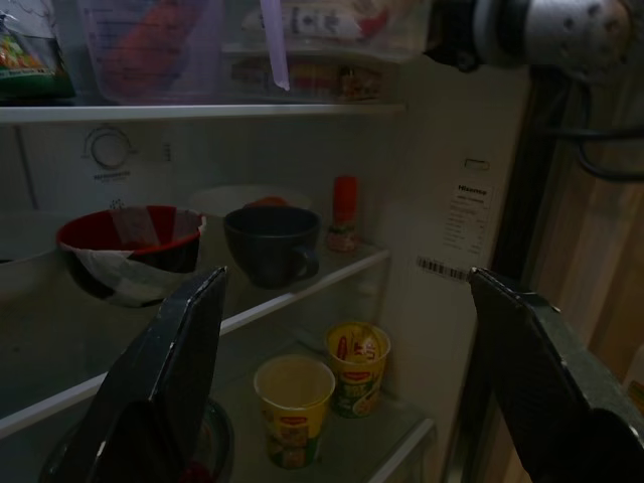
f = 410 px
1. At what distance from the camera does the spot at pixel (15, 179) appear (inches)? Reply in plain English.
17.4 inches or so.
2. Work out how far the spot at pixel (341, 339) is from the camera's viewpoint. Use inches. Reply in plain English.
Depth: 20.6 inches.
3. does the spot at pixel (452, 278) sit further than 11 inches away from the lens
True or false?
True.
